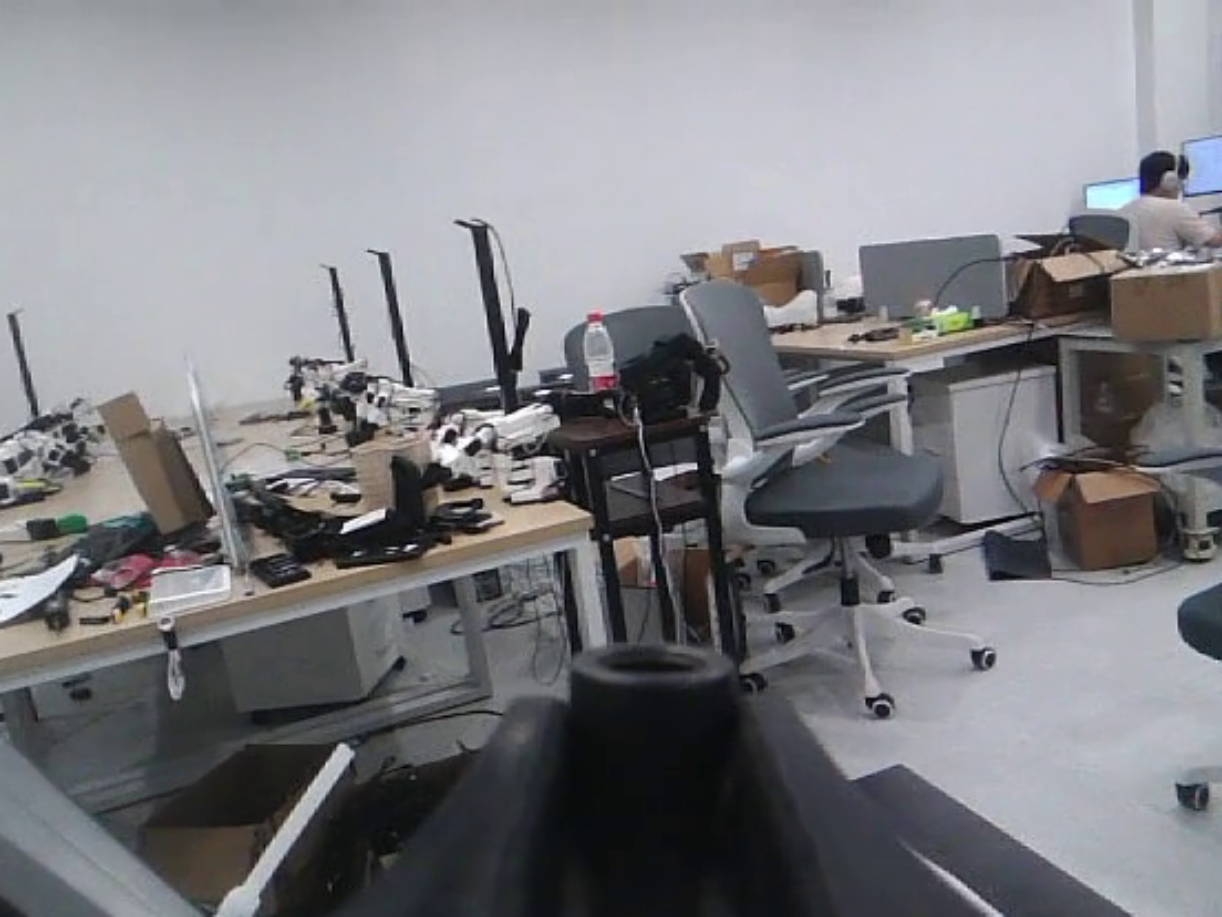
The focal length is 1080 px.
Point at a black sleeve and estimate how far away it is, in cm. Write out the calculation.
Position in the image: (649, 887)
Endpoints: (568, 823), (720, 828)
Size in the image = √((720 - 568)² + (828 - 823)²) = 152 px
Real size ≈ 1.5 cm
Depth = focal length × real size / size in the image = 1080 × 1.5 / 152 = 10.7 cm
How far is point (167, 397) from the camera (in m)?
4.010
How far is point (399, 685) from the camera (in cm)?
331.2
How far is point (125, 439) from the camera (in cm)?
214.8
